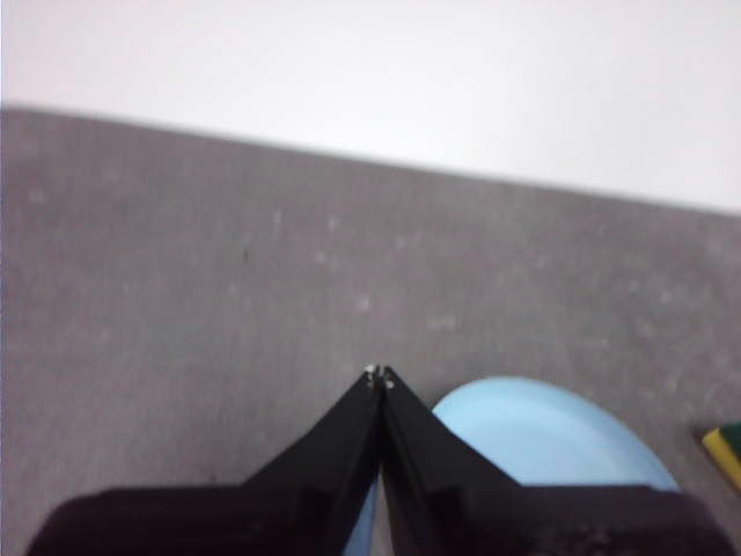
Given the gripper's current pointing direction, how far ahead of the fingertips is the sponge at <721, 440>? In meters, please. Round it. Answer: approximately 0.25 m
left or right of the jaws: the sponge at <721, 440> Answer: right
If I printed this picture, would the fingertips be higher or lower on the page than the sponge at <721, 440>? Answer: higher
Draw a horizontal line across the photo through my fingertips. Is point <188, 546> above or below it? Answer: below
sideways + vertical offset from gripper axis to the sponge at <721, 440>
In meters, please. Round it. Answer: 0.29 m to the right, then 0.21 m down
